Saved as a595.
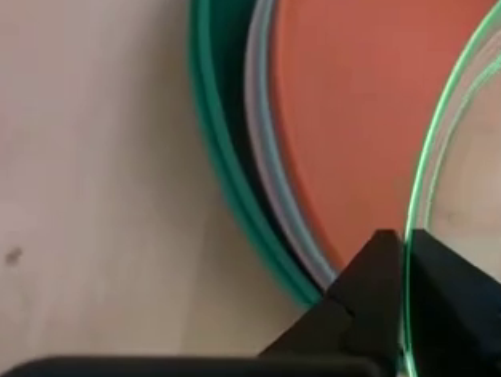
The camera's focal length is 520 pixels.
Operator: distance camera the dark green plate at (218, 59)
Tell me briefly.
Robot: 155 millimetres from the camera.
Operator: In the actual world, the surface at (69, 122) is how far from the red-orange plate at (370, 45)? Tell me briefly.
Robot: Somewhere around 107 millimetres.
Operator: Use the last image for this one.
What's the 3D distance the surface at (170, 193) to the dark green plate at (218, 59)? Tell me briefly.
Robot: It's about 51 millimetres.
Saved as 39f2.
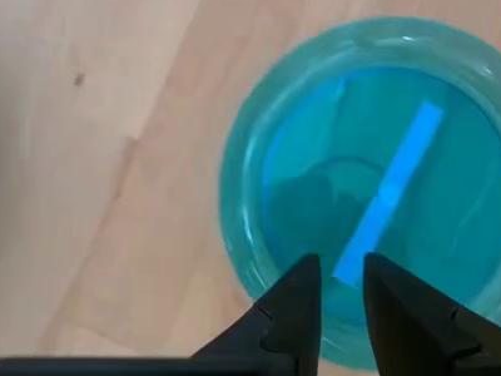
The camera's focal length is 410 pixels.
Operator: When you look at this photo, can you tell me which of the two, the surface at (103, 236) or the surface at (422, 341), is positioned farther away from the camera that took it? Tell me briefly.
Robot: the surface at (103, 236)
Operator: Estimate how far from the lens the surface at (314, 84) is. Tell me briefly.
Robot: Looks like 189 millimetres.
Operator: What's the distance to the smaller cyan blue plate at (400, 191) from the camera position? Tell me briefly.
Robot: Roughly 183 millimetres.
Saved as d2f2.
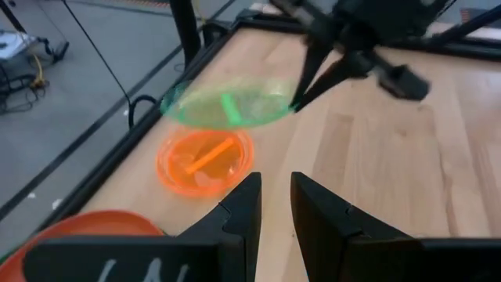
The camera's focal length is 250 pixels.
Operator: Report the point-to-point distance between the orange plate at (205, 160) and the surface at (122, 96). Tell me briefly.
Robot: Just about 1948 millimetres.
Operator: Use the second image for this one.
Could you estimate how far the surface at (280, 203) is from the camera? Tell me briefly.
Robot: Around 187 millimetres.
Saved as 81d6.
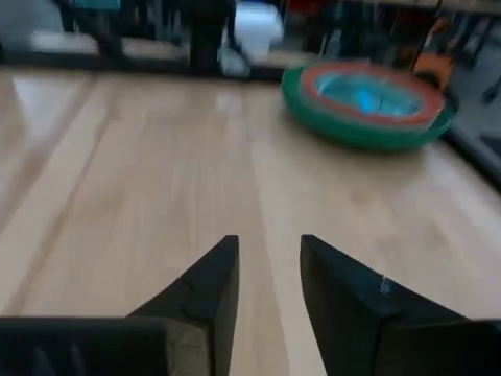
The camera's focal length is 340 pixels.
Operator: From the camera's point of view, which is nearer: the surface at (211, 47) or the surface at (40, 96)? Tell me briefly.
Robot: The surface at (40, 96), I think.
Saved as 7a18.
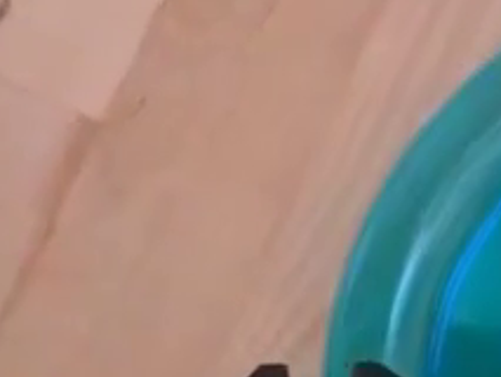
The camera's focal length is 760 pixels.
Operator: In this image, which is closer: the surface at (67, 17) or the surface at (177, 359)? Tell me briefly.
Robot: The surface at (177, 359).
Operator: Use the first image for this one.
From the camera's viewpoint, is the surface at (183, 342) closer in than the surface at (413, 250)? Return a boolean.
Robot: False
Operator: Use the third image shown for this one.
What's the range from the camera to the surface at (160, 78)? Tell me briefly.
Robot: Roughly 2127 millimetres.
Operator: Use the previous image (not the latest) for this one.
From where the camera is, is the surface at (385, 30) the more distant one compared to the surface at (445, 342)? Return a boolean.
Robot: True
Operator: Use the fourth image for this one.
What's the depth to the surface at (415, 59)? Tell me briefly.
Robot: I'd say 2666 millimetres.
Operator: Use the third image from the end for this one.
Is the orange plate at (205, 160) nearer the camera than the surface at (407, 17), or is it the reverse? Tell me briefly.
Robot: Pretty sure it's the surface at (407, 17).
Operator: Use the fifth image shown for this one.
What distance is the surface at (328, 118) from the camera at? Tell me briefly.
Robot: Approximately 160 millimetres.
